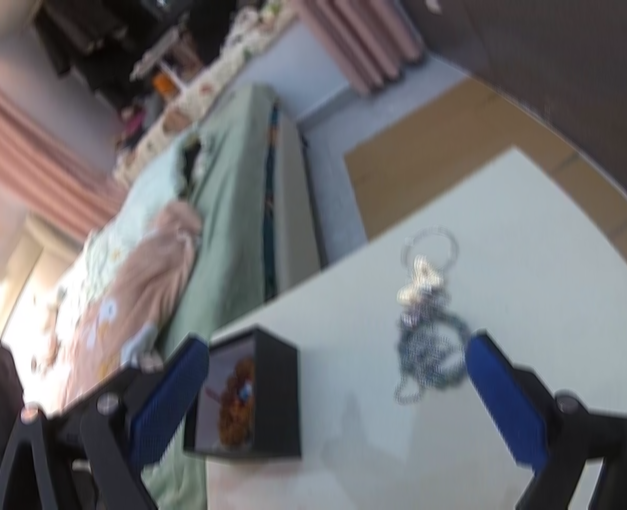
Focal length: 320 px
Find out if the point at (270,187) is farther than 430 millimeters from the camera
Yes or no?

Yes.

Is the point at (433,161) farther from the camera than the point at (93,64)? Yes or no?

No.

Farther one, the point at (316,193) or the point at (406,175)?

point at (316,193)

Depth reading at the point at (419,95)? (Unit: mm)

1270

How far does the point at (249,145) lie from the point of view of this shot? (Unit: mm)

962

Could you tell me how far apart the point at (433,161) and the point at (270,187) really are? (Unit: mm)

542

